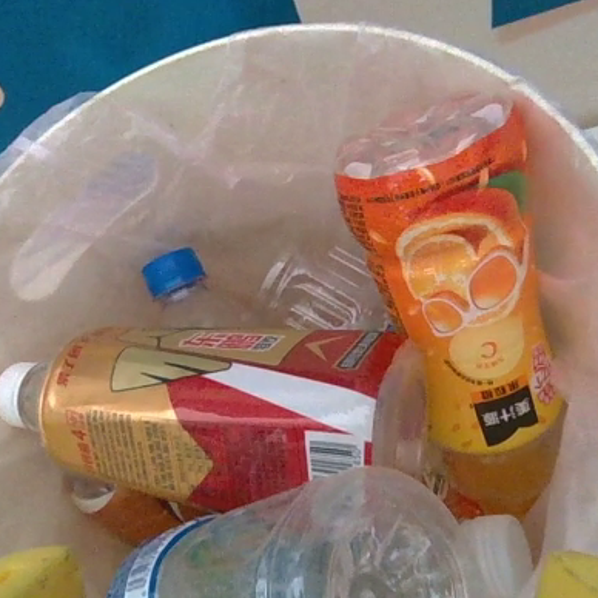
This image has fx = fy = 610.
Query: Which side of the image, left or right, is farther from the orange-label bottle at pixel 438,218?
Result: left
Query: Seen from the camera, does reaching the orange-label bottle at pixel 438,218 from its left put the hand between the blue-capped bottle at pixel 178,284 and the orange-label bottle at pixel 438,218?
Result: yes
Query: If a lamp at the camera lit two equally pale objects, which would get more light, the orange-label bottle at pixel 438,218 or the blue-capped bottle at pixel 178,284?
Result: the orange-label bottle
